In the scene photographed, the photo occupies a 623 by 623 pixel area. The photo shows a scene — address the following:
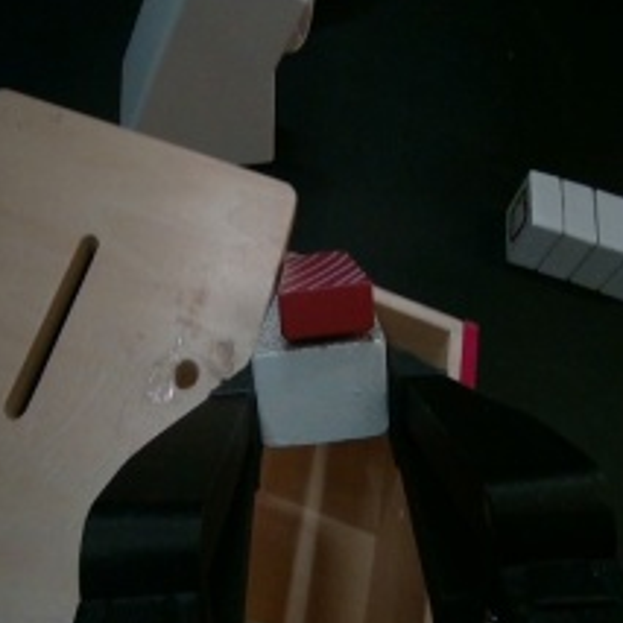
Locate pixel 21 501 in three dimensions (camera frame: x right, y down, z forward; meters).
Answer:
(-0.099, 0.049, 0.156)

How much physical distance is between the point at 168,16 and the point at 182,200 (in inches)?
4.63

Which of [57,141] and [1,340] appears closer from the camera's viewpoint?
[1,340]

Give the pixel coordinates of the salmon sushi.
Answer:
(326, 311)

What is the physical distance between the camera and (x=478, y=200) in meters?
0.355

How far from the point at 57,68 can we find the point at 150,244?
0.251 metres

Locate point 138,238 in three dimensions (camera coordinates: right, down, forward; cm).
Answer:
(-7.4, -2.4, 19.6)

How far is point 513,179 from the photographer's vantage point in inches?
14.39

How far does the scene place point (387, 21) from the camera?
41.9cm

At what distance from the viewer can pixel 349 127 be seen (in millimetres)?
370

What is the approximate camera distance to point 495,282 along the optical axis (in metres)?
0.331

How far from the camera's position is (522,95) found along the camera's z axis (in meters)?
0.400

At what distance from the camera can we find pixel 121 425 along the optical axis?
0.167 metres

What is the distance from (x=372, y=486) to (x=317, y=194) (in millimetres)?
165

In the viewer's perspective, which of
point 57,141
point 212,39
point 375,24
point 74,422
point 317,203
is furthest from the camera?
point 375,24

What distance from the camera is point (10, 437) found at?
0.533 ft

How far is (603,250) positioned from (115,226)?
30.6cm

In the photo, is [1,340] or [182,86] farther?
[182,86]
